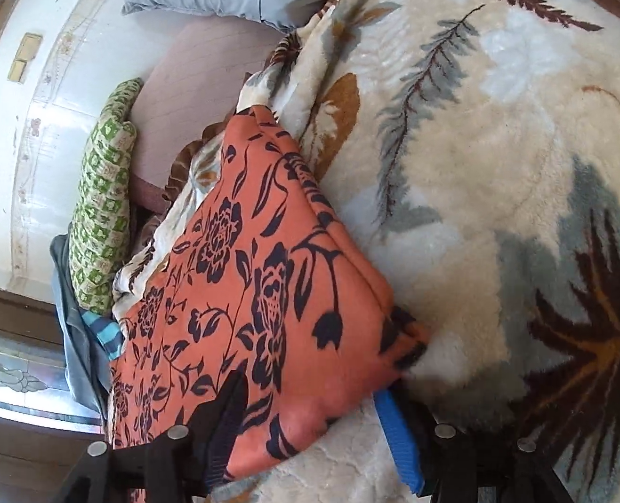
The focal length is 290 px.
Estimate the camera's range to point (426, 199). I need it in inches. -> 4.5
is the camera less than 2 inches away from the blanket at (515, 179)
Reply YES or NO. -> NO
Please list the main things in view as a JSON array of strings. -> ["orange fabric with black floral print", "cream plush blanket with leaf pattern", "green and white patterned pillow", "pinkish-brown cushion", "grey-blue cloth", "wall", "gripper jaws"]
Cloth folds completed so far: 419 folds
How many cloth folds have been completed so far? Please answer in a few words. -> 419 folds
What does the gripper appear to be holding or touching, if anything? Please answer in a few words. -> A patterned piece of fabric
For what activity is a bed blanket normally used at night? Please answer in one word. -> Sleeping
